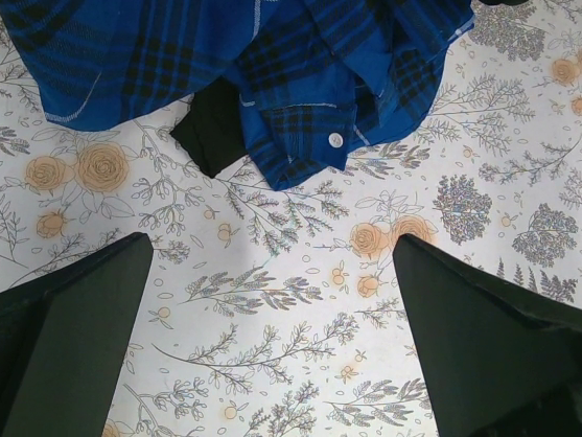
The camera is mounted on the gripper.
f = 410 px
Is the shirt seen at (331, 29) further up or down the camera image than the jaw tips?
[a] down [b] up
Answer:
b
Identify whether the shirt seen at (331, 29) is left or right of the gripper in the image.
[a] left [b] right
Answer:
b
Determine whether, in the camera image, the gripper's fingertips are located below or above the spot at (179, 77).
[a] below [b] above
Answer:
a
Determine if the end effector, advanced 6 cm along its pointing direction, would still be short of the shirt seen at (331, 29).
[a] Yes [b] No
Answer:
a
